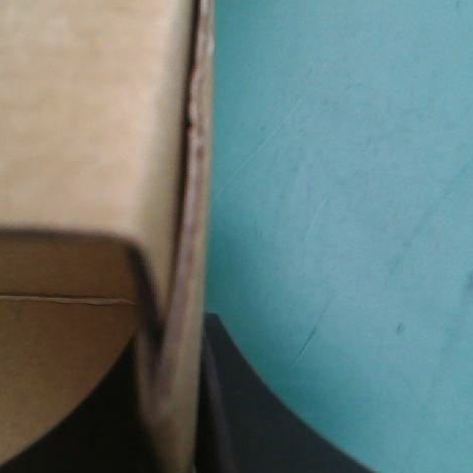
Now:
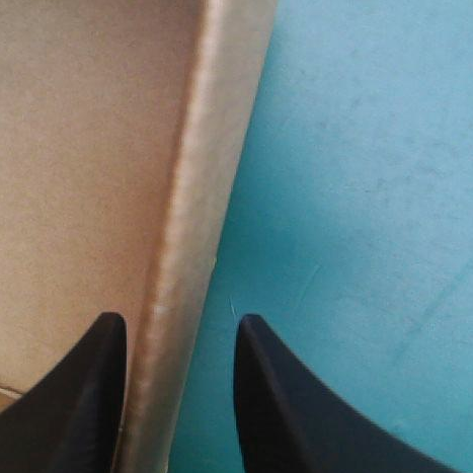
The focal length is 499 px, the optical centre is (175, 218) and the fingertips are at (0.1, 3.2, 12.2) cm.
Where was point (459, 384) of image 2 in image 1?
[447, 287]
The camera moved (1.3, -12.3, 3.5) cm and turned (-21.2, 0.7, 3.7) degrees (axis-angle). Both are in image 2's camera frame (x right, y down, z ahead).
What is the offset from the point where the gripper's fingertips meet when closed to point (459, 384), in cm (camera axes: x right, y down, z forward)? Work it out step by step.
In image 1: (447, 287)
Lens distortion: small
Corrected for the turn = (447, 287) rotated by (21.2, -0.7, -3.7) degrees = (444, 82)
Disparity in y = 82 - 384 = -302 px
Pixels from centre = 82 - 218 = -136 px
Depth = (focal length * move down - pixels from centre * move ahead) / disparity = (499 * (-12.3) - (-136) * 3.5) / (-302) = (-6137.7 - (-476)) / (-302) = -5661.7 / (-302) = 18.7 cm
Right of the camera: about 10.5 cm
Down from the camera: about 6.1 cm
From the fingertips = (right, down, depth) - fingertips = (10.5, 6.1, 18.7) - (0.1, 3.2, 12.2) = (10.4, 2.9, 6.5) cm
Is that point where the fingertips would close? no
